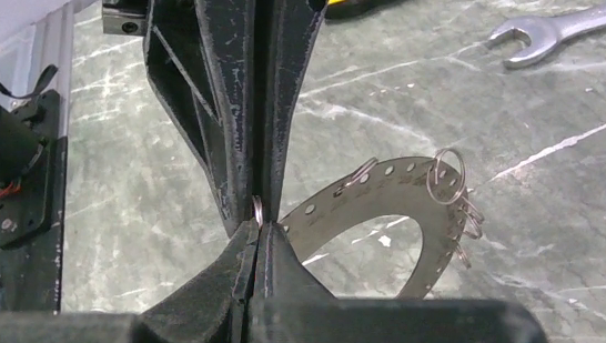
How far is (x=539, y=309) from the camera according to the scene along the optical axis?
0.255 meters

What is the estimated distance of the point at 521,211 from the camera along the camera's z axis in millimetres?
287

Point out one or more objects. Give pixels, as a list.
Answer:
- keyring (362, 172)

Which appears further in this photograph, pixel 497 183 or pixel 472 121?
pixel 472 121

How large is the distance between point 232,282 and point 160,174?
1.118ft

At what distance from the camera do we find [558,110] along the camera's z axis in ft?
1.029

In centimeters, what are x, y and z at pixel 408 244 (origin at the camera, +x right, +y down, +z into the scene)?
(6.5, 4.5, 30.0)

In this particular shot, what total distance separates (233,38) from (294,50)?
0.020 meters

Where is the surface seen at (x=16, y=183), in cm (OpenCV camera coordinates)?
(-28.4, 1.2, 46.2)

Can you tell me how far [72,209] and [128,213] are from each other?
71 millimetres

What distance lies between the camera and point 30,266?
1.342 ft

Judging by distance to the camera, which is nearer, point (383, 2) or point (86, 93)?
point (383, 2)

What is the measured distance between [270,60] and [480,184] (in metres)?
0.202

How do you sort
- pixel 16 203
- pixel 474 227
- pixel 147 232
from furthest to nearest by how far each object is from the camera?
pixel 16 203
pixel 147 232
pixel 474 227

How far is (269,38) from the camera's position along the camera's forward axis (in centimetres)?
14.7

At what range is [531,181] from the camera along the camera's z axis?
295 mm

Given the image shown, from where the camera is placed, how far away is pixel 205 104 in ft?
0.543

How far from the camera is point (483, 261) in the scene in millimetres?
279
